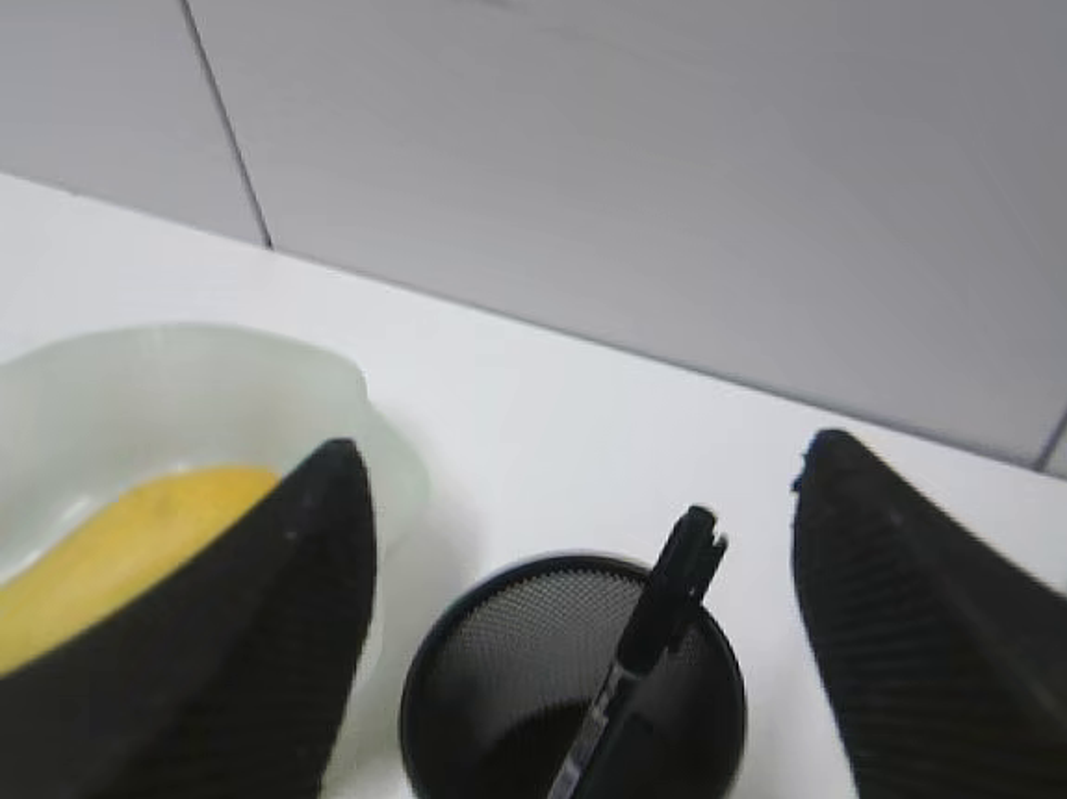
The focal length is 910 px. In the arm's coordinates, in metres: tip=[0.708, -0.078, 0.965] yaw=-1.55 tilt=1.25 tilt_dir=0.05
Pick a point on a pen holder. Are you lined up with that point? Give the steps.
Pen holder: at (505, 677)
Spot straight below the gripper: below the image
Offset right in the image ≈ -0.030 m
Offset up in the image ≈ 0.043 m
Image right, in the arm's axes = (cos(yaw), sin(yaw)) = (cos(-1.55), sin(-1.55)) = (0.021, -1.000)
Image up, in the arm's axes = (-sin(yaw), cos(yaw)) = (1.000, 0.021)
Move = offset right * image right + offset up * image up = -0.030 * (0.021, -1.000) + 0.043 * (1.000, 0.021) = (0.042, 0.031) m
Target = tip + move = (0.708, -0.078) + (0.042, 0.031) = (0.750, -0.047) m
Length of the move = sqrt(0.042^2 + 0.031^2) = 0.052 m
Lined up (within 0.02 m)? 0.052 >= 0.02, so no
